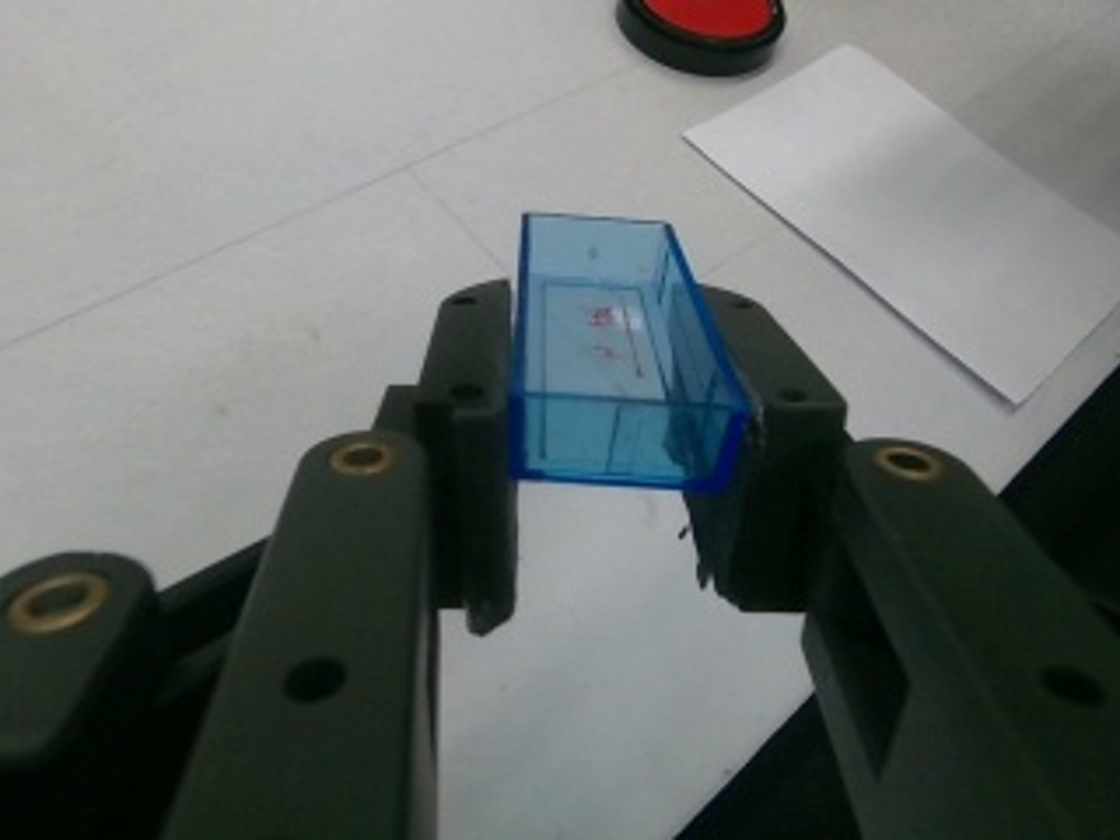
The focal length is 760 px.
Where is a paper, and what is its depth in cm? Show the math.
Pixel: (1002, 271)
Edge pixels: (772, 88), (1086, 335)
Apparent size = √((1086 − 772)² + (335 − 88)²) = 400 px
Real size ≈ 14.6 cm
Depth = focal length × real size ÷ apparent size = 760 × 14.6 ÷ 400 = 27.7 cm
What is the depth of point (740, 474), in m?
0.090
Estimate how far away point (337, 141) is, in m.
0.257
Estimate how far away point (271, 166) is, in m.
0.247
